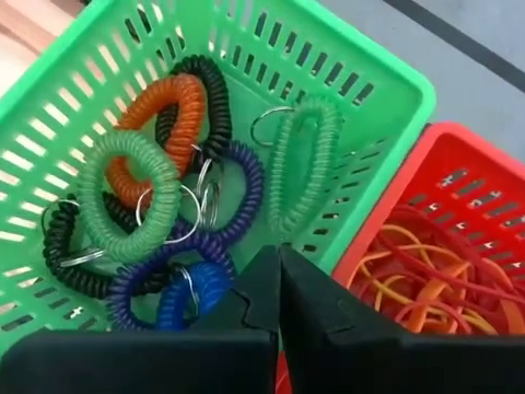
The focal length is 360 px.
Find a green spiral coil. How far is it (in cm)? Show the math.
Position in the image: (126, 247)
Opposite edges: (103, 249), (153, 142)
Apparent size = sqrt((153 - 103)^2 + (249 - 142)^2) = 118 px
True size ≈ 4.6 cm
Depth = focal length * true size / apparent size = 360 * 4.6 / 118 = 14.0 cm
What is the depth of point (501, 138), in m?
1.187
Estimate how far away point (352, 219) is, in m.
0.109
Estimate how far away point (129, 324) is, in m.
0.141
